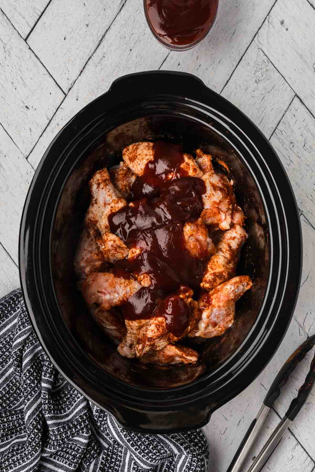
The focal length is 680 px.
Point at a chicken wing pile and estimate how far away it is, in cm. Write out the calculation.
Position in the image: (161, 253)
Edges: (161, 141), (161, 362)
Apparent size = 362 - 141 = 221 px
Physical size ~ 21.6 cm
Depth = focal length * physical size / apparent size = 680 * 21.6 / 221 = 66.5 cm
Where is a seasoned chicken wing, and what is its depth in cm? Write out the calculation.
Position in the image: (101, 214)
Edges: (98, 170), (112, 263)
Apparent size = sqrt((112 - 98)**2 + (263 - 170)**2) = 94 px
Physical size ~ 9.3 cm
Depth = focal length * physical size / apparent size = 680 * 9.3 / 94 = 67.3 cm
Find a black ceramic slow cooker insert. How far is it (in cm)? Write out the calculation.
Position in the image: (257, 261)
Edges: (158, 71), (161, 431)
Apparent size = sqrt((161 - 158)**2 + (431 - 71)**2) = 360 px
Physical size ~ 34.1 cm
Depth = focal length * physical size / apparent size = 680 * 34.1 / 360 = 64.4 cm
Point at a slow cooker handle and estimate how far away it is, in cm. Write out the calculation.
Position in the image: (158, 83)
Edges: (111, 84), (204, 83)
Apparent size = sqrt((204 - 111)**2 + (84 - 83)**2) = 93 px
Physical size ~ 8.7 cm
Depth = focal length * physical size / apparent size = 680 * 8.7 / 93 = 63.6 cm
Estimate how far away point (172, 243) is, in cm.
64.8
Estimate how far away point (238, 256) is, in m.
0.688
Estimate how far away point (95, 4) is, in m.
0.748
